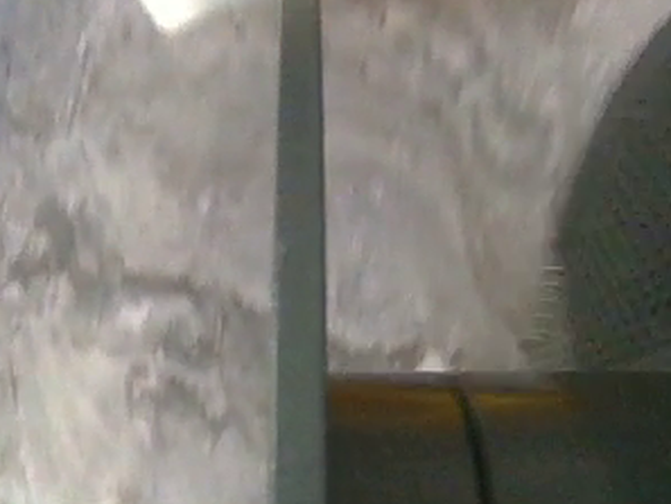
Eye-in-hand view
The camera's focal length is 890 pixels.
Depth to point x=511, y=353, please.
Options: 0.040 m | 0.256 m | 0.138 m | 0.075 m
0.256 m
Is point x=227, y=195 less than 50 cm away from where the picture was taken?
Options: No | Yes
Yes
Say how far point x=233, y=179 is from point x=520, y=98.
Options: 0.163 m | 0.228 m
0.163 m
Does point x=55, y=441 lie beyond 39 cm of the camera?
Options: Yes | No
Yes
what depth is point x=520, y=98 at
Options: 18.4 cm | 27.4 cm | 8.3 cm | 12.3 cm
27.4 cm
